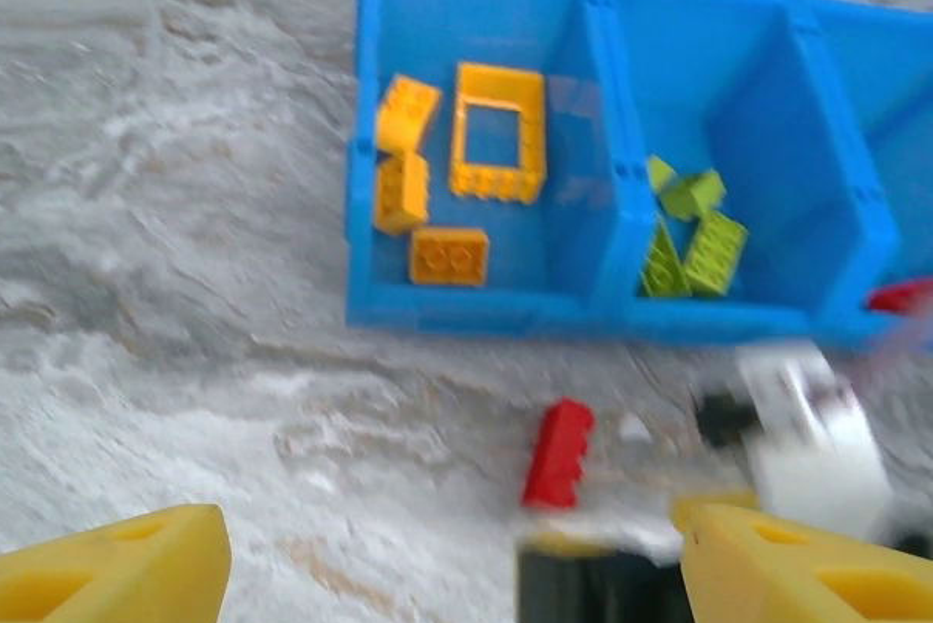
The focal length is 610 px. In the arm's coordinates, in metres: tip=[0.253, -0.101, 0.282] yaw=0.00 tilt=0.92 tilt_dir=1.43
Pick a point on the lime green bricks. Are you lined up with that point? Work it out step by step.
Lime green bricks: at (715, 254)
Spot straight below the gripper: (366, 588)
Offset right in the picture ≈ 0.236 m
Offset up in the picture ≈ 0.219 m
Picture right, in the arm's axes = (cos(yaw), sin(yaw)) = (cos(0.00), sin(0.00)) = (1.000, 0.000)
Picture up, in the arm's axes = (-sin(yaw), cos(yaw)) = (0.000, 1.000)
Move = offset right × picture right + offset up × picture up = 0.236 × (1.000, 0.000) + 0.219 × (0.000, 1.000) = (0.236, 0.219) m
Goal = tip + move = (0.253, -0.101) + (0.236, 0.219) = (0.489, 0.118) m
Length of the move = √(0.236² + 0.219²) = 0.322 m
Lined up (within 0.02 m)? 0.322 ≥ 0.02, so no
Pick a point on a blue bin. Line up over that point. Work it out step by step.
Blue bin: at (470, 311)
Spot straight below the gripper: (366, 588)
Offset right in the picture ≈ 0.048 m
Offset up in the picture ≈ 0.144 m
Picture right, in the arm's axes = (cos(yaw), sin(yaw)) = (cos(0.00), sin(0.00)) = (1.000, 0.000)
Picture up, in the arm's axes = (-sin(yaw), cos(yaw)) = (0.000, 1.000)
Move = offset right × picture right + offset up × picture up = 0.048 × (1.000, 0.000) + 0.144 × (0.000, 1.000) = (0.048, 0.144) m
Goal = tip + move = (0.253, -0.101) + (0.048, 0.144) = (0.301, 0.043) m
Length of the move = √(0.048² + 0.144²) = 0.152 m
Lined up to begin with (within 0.02 m)? 0.152 ≥ 0.02, so no
